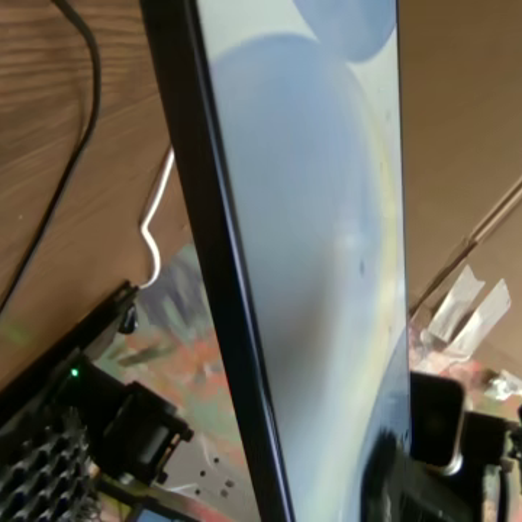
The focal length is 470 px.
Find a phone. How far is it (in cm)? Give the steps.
Pixel: (437, 392)
Endpoints: (437, 377), (437, 470)
Size in pixels = 470 - 377 = 93 px
Actual size: about 4.3 cm
Distance = focal length * actual size / size in pixels = 470 * 4.3 / 93 = 21.7 cm
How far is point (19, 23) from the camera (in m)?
0.22
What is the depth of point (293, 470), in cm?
8.6
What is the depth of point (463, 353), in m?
1.02
